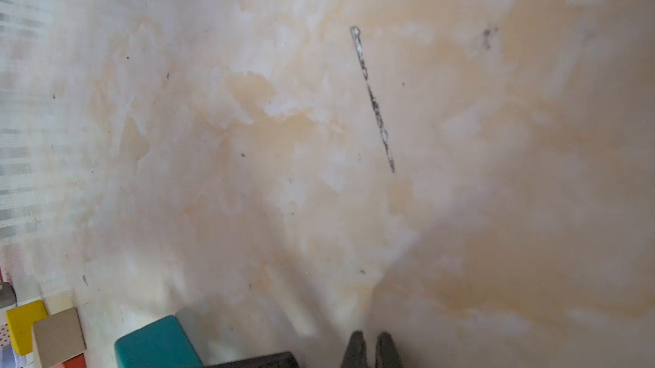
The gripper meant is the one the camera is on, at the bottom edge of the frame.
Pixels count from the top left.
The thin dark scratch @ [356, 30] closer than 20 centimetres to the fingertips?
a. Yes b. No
a.
